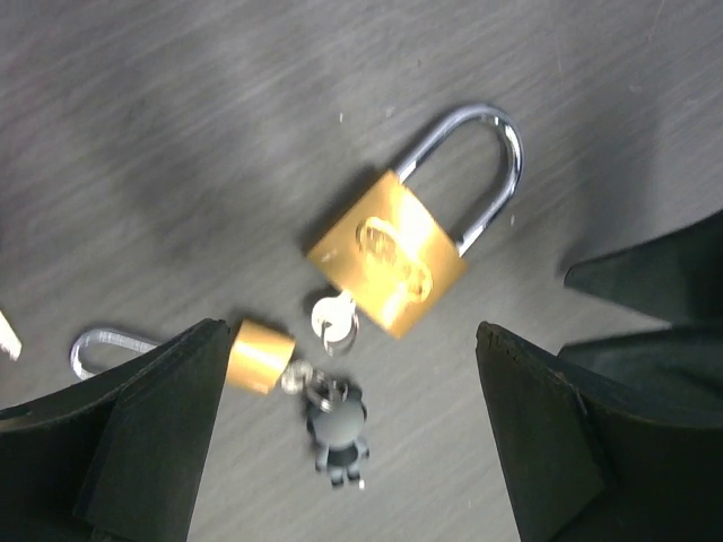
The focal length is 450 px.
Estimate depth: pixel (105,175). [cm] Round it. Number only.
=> 16
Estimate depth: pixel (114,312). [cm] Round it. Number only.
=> 17
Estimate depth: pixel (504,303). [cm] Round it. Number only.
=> 25
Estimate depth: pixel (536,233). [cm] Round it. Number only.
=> 24
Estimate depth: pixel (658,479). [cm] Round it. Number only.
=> 6
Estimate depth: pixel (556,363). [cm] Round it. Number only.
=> 10
